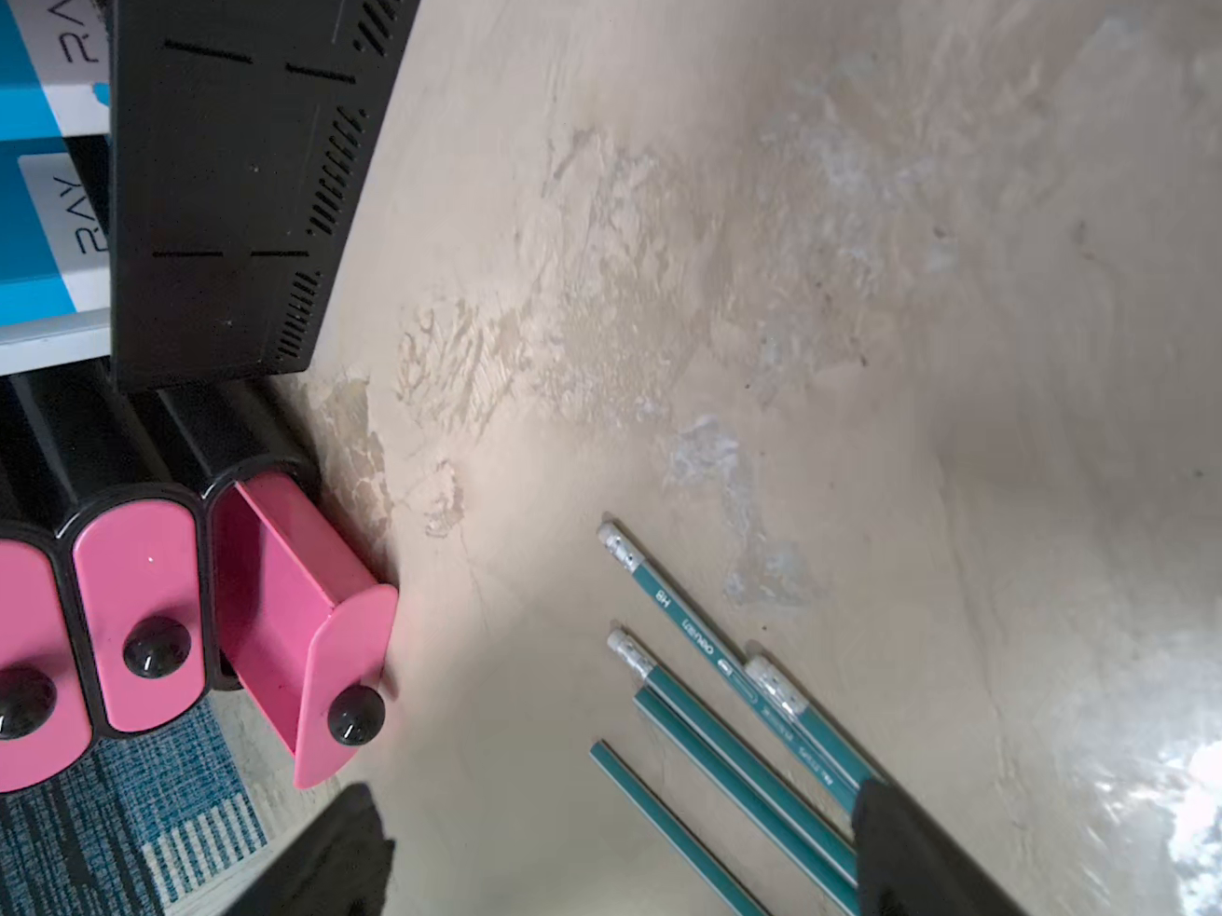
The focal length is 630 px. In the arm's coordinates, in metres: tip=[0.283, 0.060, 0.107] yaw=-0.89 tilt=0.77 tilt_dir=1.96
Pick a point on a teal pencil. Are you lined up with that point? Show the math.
Teal pencil: pixel (743, 903)
Going straight down, the gripper lands at: (872, 606)
Offset right in the image ≈ -0.033 m
Offset up in the image ≈ -0.116 m
Image right, in the arm's axes = (cos(yaw), sin(yaw)) = (cos(-0.89), sin(-0.89)) = (0.629, -0.777)
Image up, in the arm's axes = (-sin(yaw), cos(yaw)) = (0.777, 0.629)
Move = offset right × image right + offset up × image up = -0.033 × (0.629, -0.777) + (-0.116) × (0.777, 0.629) = (-0.111, -0.047) m
Goal = tip + move = (0.283, 0.060) + (-0.111, -0.047) = (0.172, 0.013) m
Distance to move = √((-0.111)² + (-0.047)²) = 0.121 m
Lined up (within 0.02 m)? 0.121 ≥ 0.02, so no
